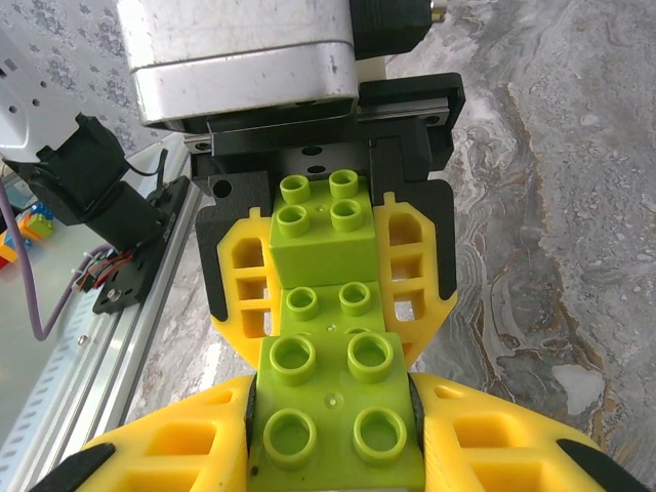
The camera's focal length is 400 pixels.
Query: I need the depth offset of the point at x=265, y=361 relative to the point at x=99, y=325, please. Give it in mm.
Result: -309 mm
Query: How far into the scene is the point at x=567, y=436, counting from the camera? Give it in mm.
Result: 63 mm
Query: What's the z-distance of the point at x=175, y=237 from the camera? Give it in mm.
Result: 439 mm
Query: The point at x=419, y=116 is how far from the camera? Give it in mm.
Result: 135 mm
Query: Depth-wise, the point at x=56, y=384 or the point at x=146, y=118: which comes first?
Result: The point at x=146, y=118
